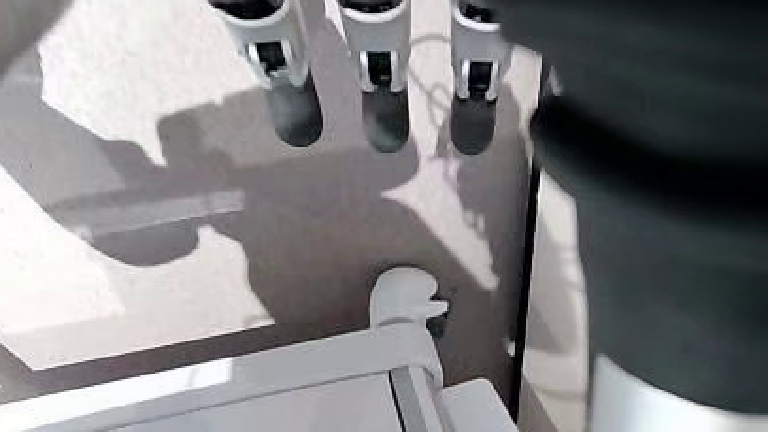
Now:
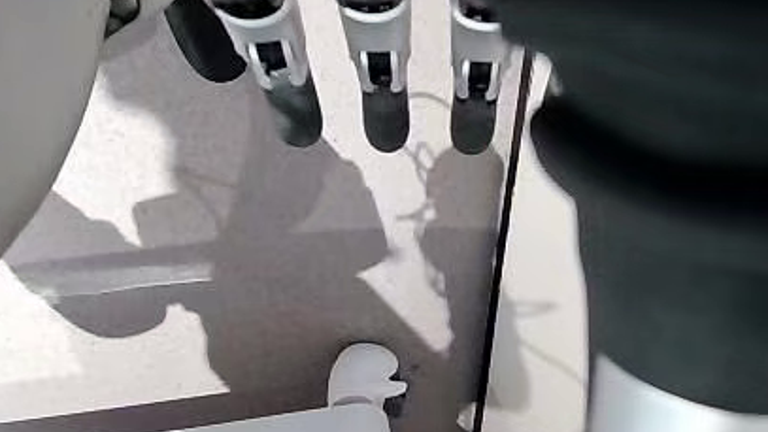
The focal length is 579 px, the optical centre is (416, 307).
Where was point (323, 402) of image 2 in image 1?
[367, 324]
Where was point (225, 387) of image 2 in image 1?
[269, 318]
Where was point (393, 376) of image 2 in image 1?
[433, 296]
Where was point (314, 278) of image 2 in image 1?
[345, 200]
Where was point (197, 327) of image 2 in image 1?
[233, 252]
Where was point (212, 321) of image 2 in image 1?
[247, 248]
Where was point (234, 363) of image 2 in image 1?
[275, 292]
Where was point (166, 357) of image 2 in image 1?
[207, 292]
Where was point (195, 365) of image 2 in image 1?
[236, 298]
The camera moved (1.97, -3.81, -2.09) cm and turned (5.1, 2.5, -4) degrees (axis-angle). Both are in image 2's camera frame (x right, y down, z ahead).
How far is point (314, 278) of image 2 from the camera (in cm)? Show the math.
Match in image 1: (345, 200)
Lens distortion: small
Corrected for the turn = (345, 200) rotated by (-5.1, -2.5, 4) degrees = (326, 247)
Shift in y = 247 - 278 = -31 px
Pixels from centre = 247 - 307 = -60 px
Depth = (focal length · move down - pixels from centre · move ahead) / shift = (579 · (-3.81) - (-60) · (-2.09)) / (-31) = (-2205.99 - 125.4) / (-31) = -2331.39 / (-31) = 75.2 cm
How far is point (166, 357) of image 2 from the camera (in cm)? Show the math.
Match in image 1: (207, 292)
Lens distortion: small
Corrected for the turn = (207, 292) rotated by (-5.1, -2.5, 4) degrees = (178, 328)
Shift in y = 328 - 357 = -29 px
Pixels from centre = 328 - 307 = 21 px
Depth = (focal length · move down - pixels from centre · move ahead) / shift = (579 · (-3.81) - 21 · (-2.09)) / (-29) = (-2205.99 - (-43.89)) / (-29) = -2162.1 / (-29) = 74.6 cm
